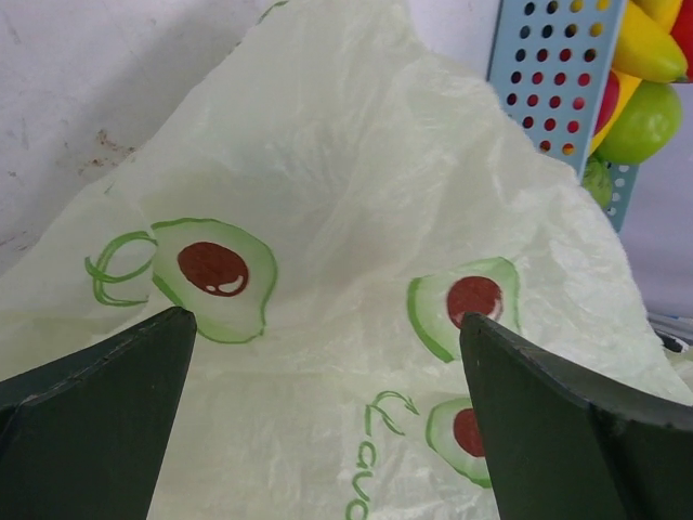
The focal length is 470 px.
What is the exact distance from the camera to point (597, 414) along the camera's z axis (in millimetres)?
71

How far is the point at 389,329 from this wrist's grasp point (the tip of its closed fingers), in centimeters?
3.4

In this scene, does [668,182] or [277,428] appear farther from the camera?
[668,182]

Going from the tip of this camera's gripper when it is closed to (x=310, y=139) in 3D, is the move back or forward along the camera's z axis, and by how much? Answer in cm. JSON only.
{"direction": "back", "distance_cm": 2.9}

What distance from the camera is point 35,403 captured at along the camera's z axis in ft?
0.243

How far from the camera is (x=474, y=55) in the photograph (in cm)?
33.1

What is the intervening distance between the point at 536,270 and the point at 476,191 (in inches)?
1.80

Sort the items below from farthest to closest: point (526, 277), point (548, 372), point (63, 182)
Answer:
point (526, 277), point (63, 182), point (548, 372)

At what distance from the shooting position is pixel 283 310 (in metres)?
0.153

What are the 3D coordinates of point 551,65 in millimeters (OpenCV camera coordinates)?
(140, -132, 320)

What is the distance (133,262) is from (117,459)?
45 mm

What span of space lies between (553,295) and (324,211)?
0.104 meters

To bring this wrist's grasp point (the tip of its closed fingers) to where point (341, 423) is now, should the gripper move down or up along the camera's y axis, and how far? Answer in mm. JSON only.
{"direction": "down", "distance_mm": 42}

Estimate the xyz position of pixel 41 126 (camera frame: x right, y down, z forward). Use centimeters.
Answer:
(-9.6, -4.2, 14.6)

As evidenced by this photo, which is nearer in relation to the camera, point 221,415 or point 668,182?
point 221,415

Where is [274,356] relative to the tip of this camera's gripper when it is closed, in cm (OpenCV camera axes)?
(-1.9, 1.6, 1.6)

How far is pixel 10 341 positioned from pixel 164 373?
3.7 centimetres

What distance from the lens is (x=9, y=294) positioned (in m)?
0.113

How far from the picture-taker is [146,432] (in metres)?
0.114

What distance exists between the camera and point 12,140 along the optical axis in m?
0.141

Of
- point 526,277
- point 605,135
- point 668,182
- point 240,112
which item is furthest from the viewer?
point 668,182

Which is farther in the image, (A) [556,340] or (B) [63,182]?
(A) [556,340]

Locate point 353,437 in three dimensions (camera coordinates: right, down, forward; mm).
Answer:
(3, 66, 173)

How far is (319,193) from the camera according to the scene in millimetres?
129

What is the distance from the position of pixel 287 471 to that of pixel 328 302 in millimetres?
60

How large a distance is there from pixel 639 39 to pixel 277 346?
0.976 ft

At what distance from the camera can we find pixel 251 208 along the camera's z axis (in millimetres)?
123
